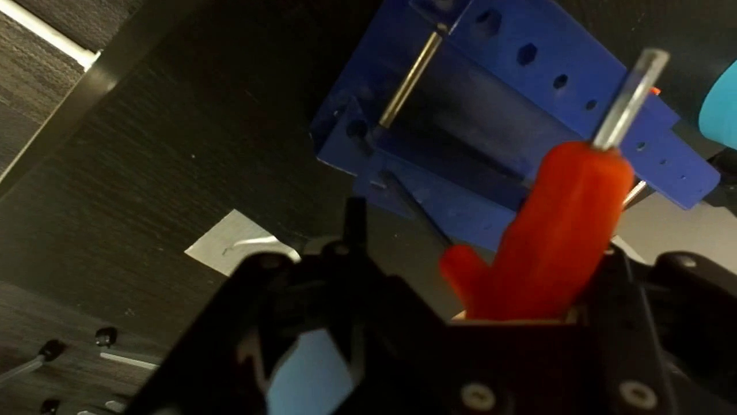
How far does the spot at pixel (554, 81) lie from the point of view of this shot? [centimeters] 21.2 centimeters
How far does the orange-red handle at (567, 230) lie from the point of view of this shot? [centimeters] 11.3 centimeters
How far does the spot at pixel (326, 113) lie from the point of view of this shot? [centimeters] 21.8 centimeters
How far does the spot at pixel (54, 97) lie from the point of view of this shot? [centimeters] 109.4 centimeters
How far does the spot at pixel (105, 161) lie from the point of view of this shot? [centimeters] 22.6 centimeters
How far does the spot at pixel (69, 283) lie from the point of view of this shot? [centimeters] 27.0 centimeters
